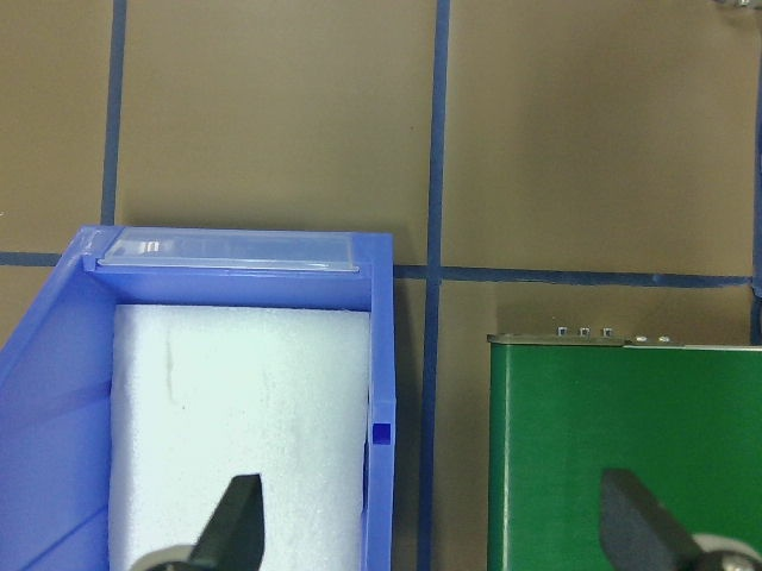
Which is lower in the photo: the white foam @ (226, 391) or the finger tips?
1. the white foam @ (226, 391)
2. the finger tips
2
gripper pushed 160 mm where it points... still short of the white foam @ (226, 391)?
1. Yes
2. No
1
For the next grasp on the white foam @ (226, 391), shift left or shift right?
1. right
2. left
2
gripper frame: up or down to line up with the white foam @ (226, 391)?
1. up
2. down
2
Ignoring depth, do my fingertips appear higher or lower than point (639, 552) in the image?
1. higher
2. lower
1
